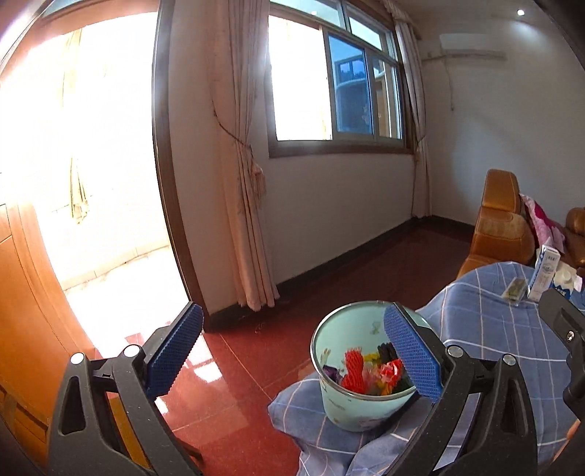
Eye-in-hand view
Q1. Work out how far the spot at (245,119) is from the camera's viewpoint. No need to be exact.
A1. around 34 inches

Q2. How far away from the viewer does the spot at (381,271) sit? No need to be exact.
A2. around 66 inches

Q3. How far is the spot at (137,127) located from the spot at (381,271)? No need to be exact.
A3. around 80 inches

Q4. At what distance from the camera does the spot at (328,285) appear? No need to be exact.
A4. around 61 inches

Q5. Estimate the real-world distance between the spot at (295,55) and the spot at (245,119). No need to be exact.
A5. around 29 inches

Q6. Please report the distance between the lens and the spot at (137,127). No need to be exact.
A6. around 41 inches

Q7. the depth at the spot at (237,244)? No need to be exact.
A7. around 41 inches

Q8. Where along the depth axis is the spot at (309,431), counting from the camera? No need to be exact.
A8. around 14 inches

